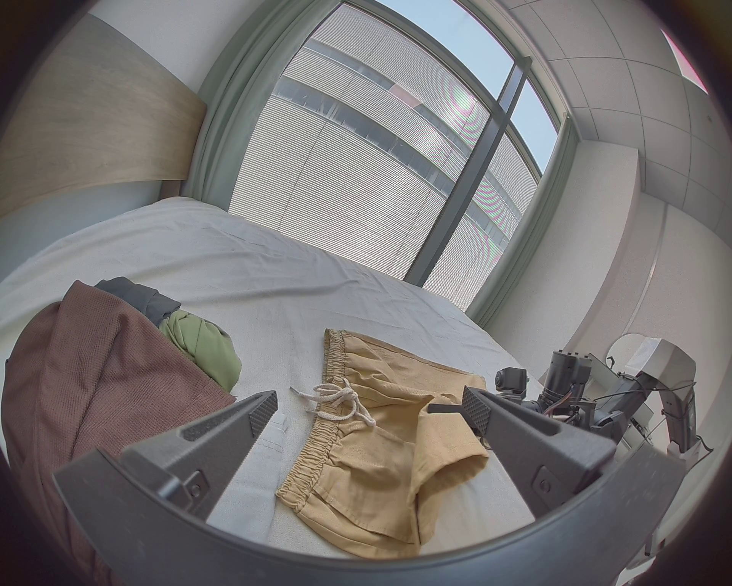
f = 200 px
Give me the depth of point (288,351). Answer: about 31.4 centimetres
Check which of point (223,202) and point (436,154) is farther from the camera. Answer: point (436,154)
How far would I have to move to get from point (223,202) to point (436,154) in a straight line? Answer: about 138.4 centimetres
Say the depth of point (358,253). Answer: about 133.2 centimetres
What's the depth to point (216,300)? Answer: about 31.7 centimetres
